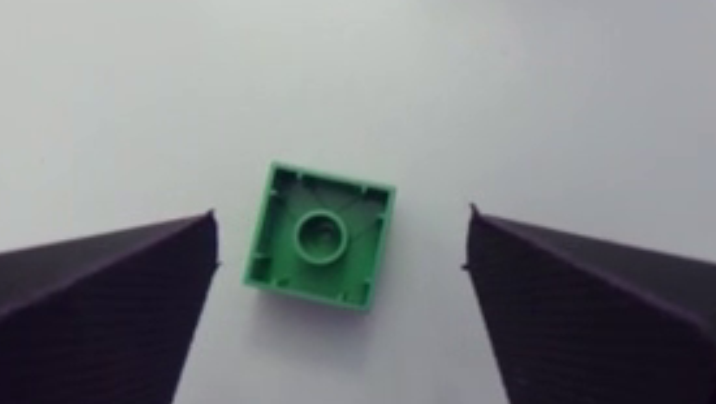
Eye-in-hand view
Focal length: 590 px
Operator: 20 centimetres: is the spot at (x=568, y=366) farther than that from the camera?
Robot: No
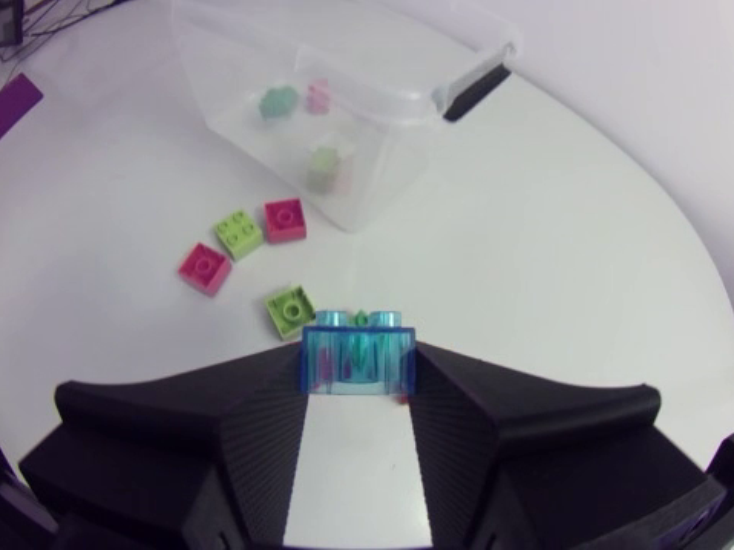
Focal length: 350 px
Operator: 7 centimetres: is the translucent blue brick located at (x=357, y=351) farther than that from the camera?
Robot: Yes
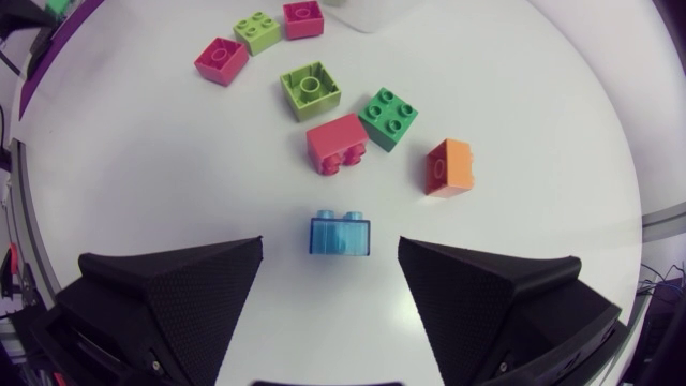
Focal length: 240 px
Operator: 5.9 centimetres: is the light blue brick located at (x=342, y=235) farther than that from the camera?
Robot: Yes
